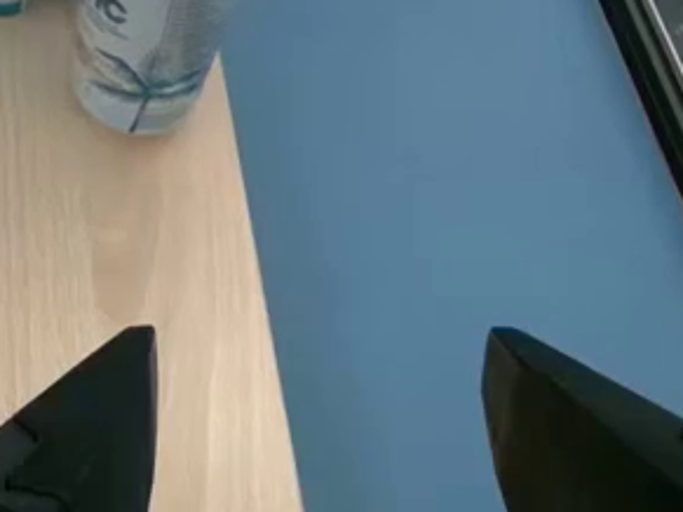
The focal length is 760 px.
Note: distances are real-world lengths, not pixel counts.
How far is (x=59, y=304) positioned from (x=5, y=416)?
0.048 m

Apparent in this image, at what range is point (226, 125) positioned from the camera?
351 millimetres

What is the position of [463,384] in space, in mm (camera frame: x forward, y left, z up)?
(390, -59, -63)

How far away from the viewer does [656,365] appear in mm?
432

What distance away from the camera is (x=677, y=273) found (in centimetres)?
45.9

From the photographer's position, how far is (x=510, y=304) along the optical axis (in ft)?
1.363

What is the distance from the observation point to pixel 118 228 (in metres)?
0.318

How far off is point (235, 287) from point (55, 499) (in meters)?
0.266

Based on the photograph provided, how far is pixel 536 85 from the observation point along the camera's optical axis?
1.561 ft

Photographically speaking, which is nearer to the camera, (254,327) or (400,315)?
(254,327)

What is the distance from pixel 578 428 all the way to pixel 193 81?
0.808 ft

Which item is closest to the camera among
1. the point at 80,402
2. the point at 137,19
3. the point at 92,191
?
the point at 80,402

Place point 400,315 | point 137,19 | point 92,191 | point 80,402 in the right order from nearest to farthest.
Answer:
1. point 80,402
2. point 137,19
3. point 92,191
4. point 400,315

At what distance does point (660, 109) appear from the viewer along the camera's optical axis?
0.494 meters

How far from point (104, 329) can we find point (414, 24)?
0.889 feet

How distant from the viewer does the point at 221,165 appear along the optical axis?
0.343 metres

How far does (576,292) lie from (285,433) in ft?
0.651

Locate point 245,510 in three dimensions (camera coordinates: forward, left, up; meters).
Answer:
(0.296, 0.038, -0.098)

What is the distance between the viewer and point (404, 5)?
0.465m

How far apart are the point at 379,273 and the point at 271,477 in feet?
0.425

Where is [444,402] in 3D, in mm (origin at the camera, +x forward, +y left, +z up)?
(383, -49, -71)

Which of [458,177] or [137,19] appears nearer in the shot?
[137,19]

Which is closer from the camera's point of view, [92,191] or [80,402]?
[80,402]
